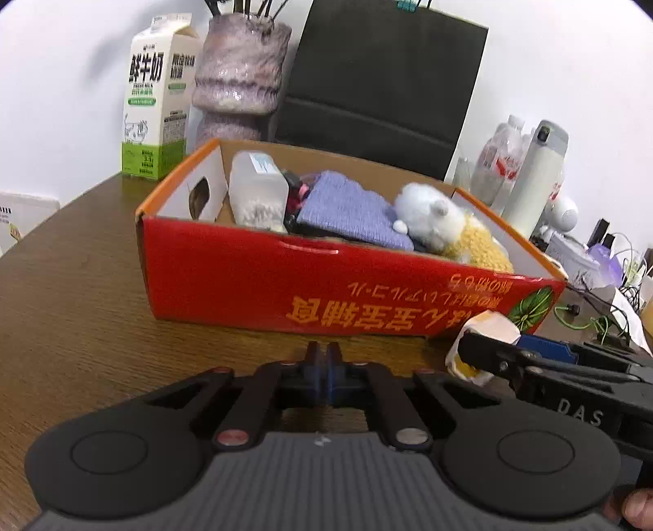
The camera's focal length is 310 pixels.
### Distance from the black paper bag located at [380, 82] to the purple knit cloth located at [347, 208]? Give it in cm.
22.3 centimeters.

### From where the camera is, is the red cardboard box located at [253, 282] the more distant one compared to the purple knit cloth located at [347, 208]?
No.

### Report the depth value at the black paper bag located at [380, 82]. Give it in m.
0.352 meters.

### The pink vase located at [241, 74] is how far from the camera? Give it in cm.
32.9 centimeters.

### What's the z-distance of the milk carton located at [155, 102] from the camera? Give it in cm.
29.2 centimeters.

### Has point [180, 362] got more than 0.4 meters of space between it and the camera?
No.

